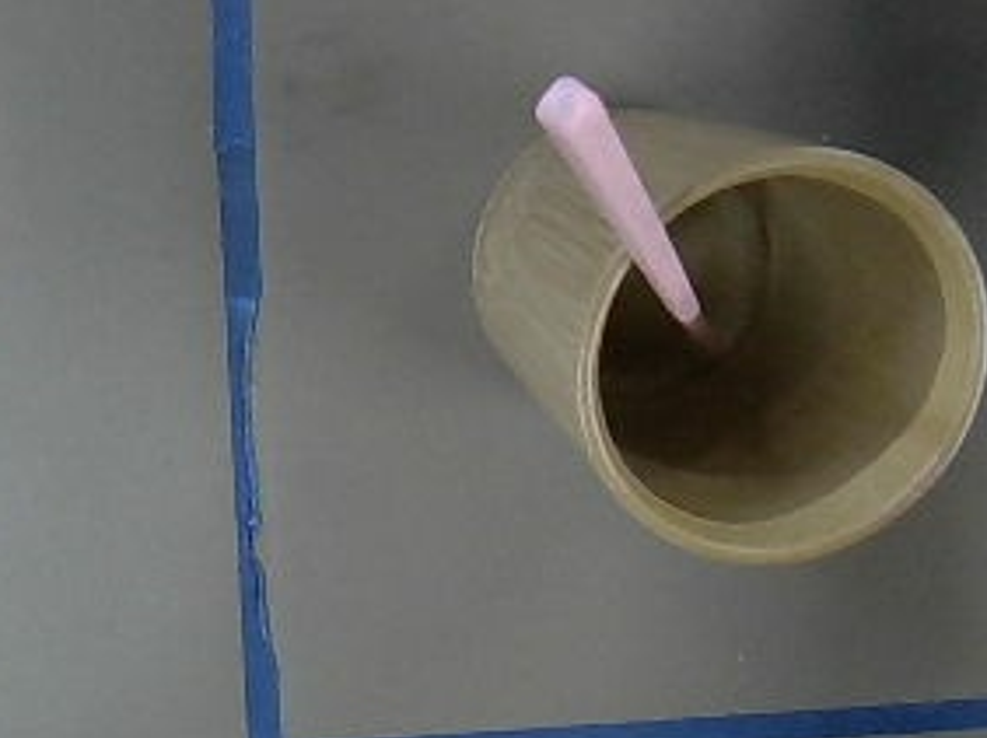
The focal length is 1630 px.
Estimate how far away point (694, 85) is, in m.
0.42
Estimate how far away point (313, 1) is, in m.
0.41
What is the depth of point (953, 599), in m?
0.47
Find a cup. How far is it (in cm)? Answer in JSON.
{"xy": [775, 442], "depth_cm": 37.0}
